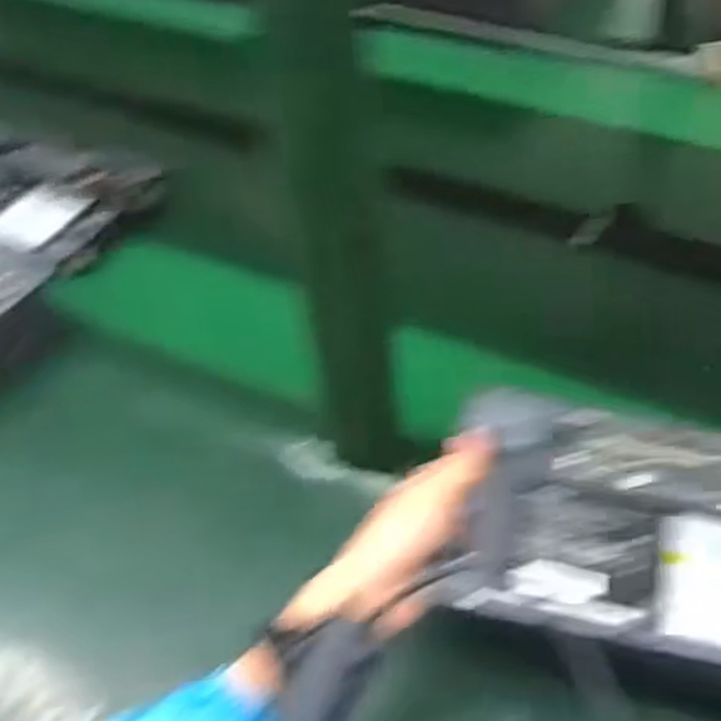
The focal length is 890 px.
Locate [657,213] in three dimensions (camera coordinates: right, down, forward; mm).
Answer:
(398, -191, 1206)

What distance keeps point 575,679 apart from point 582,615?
3.52 inches

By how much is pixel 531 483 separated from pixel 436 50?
0.852m

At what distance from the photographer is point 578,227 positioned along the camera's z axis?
2.920 feet

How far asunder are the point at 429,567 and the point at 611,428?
0.541 feet

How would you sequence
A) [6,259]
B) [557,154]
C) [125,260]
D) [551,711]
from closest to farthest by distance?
[551,711] → [6,259] → [125,260] → [557,154]

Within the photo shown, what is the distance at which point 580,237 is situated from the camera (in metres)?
0.887

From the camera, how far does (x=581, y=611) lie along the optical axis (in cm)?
48.1

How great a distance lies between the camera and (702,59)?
1058 mm

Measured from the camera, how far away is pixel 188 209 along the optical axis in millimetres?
991

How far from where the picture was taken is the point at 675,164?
1175mm

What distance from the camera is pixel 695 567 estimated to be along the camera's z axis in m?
0.492

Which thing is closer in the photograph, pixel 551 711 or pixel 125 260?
pixel 551 711

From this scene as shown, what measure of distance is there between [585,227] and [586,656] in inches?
18.64

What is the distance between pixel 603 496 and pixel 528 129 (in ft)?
2.565

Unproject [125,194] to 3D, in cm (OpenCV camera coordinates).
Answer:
(-23.6, -16.2, 95.9)

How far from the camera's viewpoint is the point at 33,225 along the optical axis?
0.938 m

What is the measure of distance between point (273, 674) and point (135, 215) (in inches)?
25.08

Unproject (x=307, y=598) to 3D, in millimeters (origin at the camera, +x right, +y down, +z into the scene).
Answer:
(-29, 129, 466)

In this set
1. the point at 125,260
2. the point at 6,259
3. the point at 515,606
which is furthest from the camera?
the point at 125,260

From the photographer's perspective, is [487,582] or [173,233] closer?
[487,582]

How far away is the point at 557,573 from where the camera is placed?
1.629ft

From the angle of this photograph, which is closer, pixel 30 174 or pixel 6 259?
pixel 6 259
